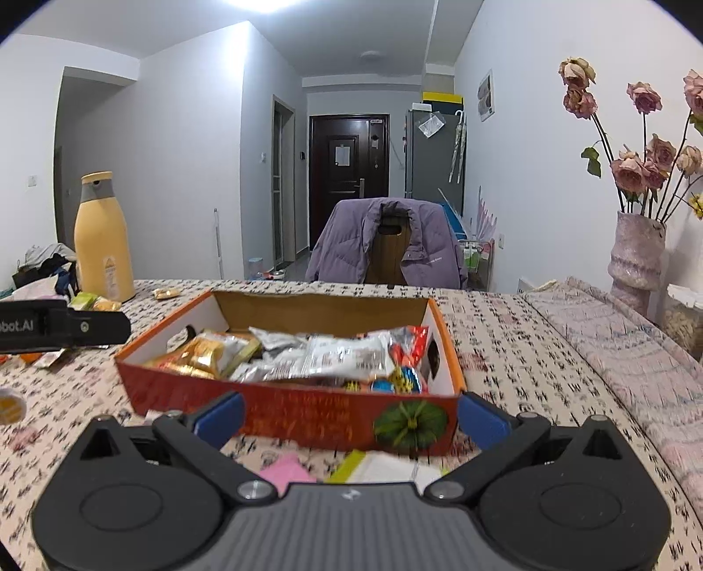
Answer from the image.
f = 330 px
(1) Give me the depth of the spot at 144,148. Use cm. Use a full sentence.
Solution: In this image, the depth of the spot at 144,148 is roughly 243 centimetres.
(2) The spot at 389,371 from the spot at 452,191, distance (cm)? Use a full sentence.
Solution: The distance separating the spot at 389,371 and the spot at 452,191 is roughly 296 centimetres.
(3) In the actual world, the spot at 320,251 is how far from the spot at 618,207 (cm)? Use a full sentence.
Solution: A straight line from the spot at 320,251 to the spot at 618,207 would be 109 centimetres long.
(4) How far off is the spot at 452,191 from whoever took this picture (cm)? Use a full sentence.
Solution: Looking through the camera, the spot at 452,191 is about 281 centimetres away.
